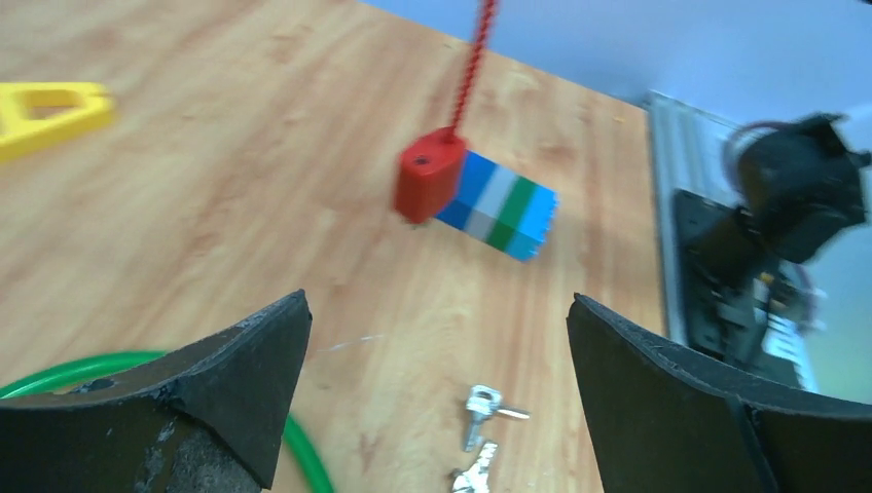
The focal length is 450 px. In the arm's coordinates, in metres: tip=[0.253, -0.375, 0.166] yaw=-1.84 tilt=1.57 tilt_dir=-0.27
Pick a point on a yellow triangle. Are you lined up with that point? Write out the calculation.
Yellow triangle: at (31, 134)
Going straight down, the gripper lands at: (388, 436)
Error right in the image ≈ -0.272 m
Error up in the image ≈ 0.179 m
Image right, in the arm's axes = (cos(yaw), sin(yaw)) = (cos(-1.84), sin(-1.84)) = (-0.266, -0.964)
Image up, in the arm's axes = (-sin(yaw), cos(yaw)) = (0.964, -0.266)
Move = error right · image right + error up · image up = -0.272 · (-0.266, -0.964) + 0.179 · (0.964, -0.266) = (0.245, 0.215) m
Target = tip + move = (0.253, -0.375) + (0.245, 0.215) = (0.498, -0.160) m
Distance to move = √(0.245² + 0.215²) = 0.326 m
Lined up (within 0.02 m)? 0.326 ≥ 0.02, so no
